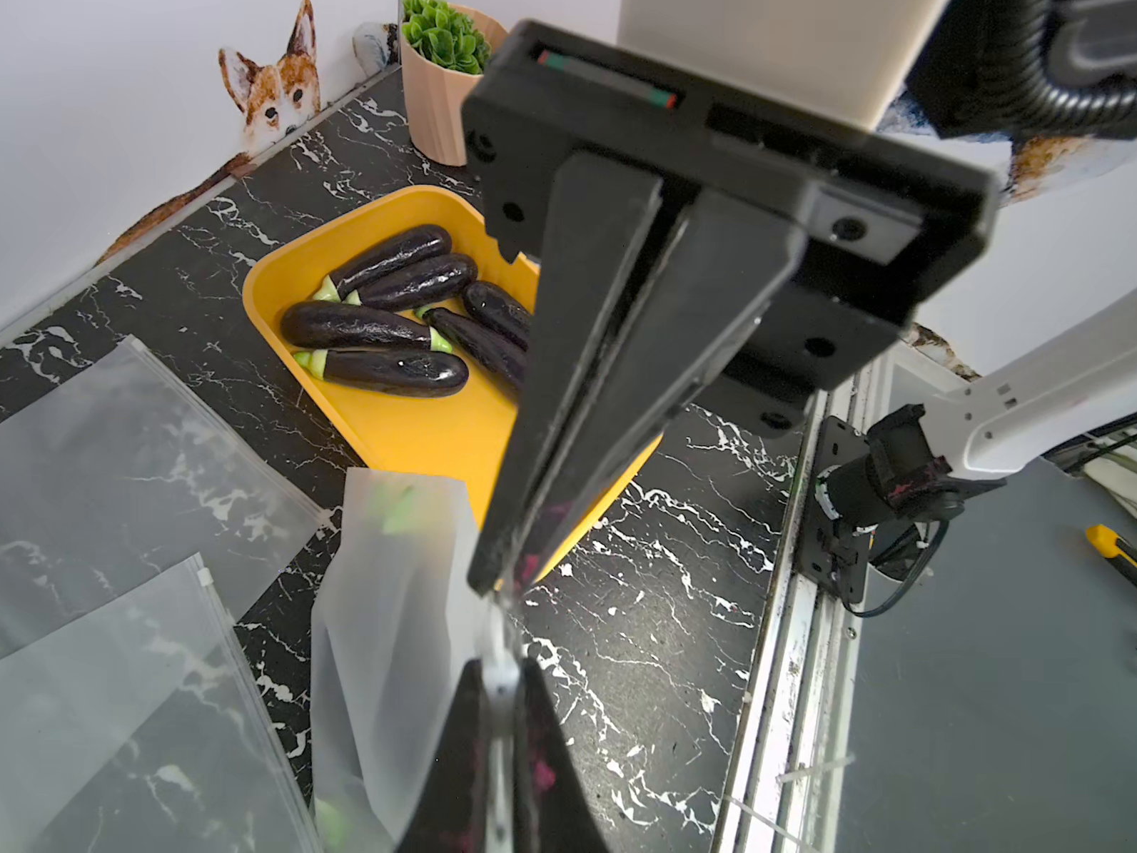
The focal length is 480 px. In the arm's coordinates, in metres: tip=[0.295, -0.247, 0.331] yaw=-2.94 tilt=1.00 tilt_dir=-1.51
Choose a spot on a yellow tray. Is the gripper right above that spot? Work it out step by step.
Yellow tray: at (411, 435)
Going straight down, the gripper lands at: (417, 698)
Offset right in the picture ~ -0.024 m
Offset up in the picture ~ 0.201 m
Picture right, in the arm's axes = (cos(yaw), sin(yaw)) = (cos(-2.94), sin(-2.94)) = (-0.980, -0.200)
Picture up, in the arm's axes = (-sin(yaw), cos(yaw)) = (0.200, -0.980)
Move = offset right * picture right + offset up * picture up = -0.024 * (-0.980, -0.200) + 0.201 * (0.200, -0.980) = (0.064, -0.192) m
Target = tip + move = (0.295, -0.247) + (0.064, -0.192) = (0.359, -0.439) m
Distance to move = sqrt(0.064**2 + (-0.192)**2) = 0.202 m
Lined up (within 0.02 m)? 0.202 >= 0.02, so no
